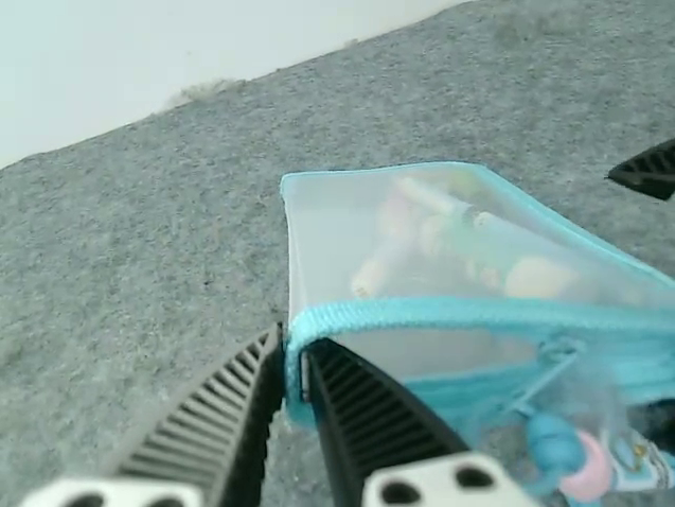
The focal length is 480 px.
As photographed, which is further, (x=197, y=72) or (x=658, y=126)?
(x=197, y=72)

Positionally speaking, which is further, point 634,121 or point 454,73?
point 454,73

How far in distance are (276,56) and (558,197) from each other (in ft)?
0.813

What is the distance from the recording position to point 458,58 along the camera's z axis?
34.1cm

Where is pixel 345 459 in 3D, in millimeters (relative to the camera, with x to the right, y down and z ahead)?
(1, 35, 82)

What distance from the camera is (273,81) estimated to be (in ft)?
1.239

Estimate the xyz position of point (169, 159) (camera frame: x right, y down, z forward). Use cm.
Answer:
(-11.9, -6.6, 33.9)

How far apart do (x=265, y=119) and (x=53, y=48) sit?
0.151 m

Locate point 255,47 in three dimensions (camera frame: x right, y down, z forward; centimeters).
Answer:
(-6.4, -16.2, 37.6)

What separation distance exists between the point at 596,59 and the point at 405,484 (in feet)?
1.073

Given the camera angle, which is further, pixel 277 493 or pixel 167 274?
pixel 167 274

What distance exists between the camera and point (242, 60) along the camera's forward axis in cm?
37.9

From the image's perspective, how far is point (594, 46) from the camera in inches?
12.59

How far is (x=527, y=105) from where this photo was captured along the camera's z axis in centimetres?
29.7

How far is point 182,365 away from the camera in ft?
0.756

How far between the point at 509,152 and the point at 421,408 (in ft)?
0.721

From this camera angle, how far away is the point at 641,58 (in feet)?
0.995

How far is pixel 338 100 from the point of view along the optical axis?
34.1 cm

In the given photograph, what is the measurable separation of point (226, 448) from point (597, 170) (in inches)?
9.70

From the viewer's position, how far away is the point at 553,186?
10.04 inches

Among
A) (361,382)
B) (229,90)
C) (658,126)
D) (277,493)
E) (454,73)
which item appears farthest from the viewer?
(229,90)

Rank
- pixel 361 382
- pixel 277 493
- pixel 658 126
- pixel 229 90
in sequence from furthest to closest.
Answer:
pixel 229 90 > pixel 658 126 > pixel 277 493 > pixel 361 382

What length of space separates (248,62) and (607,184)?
274mm
